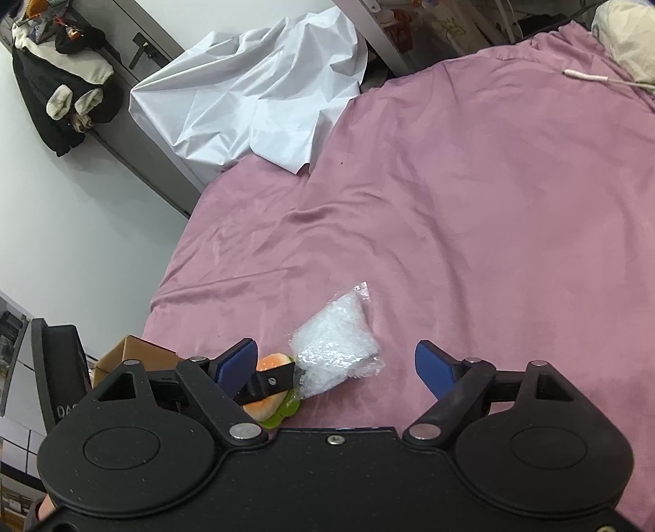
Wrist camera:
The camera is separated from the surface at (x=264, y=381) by 6.8 inches.
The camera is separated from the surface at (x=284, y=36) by 24.8 inches.
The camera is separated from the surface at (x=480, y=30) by 19.6 inches.
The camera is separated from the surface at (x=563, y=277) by 5.9 inches.
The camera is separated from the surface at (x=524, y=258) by 6.8 inches.
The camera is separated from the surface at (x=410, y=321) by 7.8 inches.
